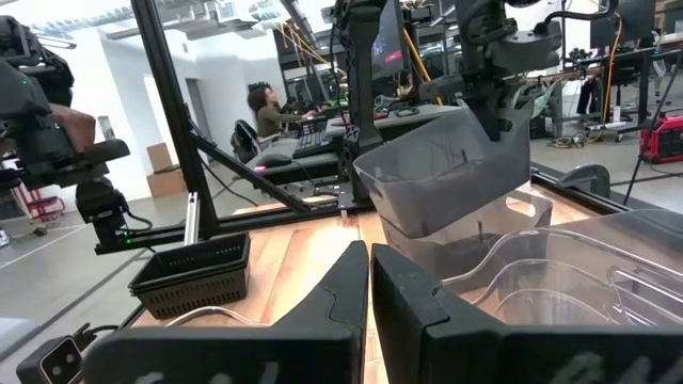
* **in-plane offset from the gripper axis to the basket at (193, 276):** left: 8 inches, then down: 9 inches
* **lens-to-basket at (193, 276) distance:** 19 inches
